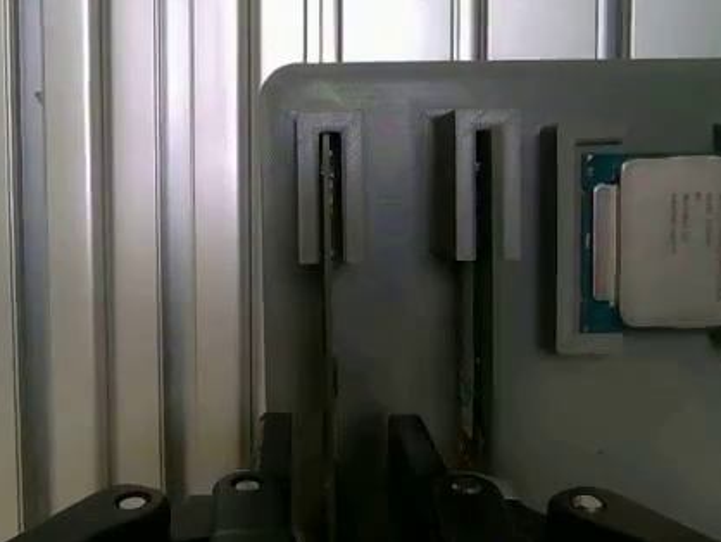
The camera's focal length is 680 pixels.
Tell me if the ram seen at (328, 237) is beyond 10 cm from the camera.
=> Yes.
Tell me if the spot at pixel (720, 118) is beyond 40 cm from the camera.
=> No.
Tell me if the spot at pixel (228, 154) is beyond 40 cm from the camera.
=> No.
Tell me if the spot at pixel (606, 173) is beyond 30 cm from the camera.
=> No.
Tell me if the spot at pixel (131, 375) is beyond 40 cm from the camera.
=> No.
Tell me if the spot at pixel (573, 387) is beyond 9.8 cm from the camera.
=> Yes.
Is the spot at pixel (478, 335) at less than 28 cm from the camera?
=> Yes.
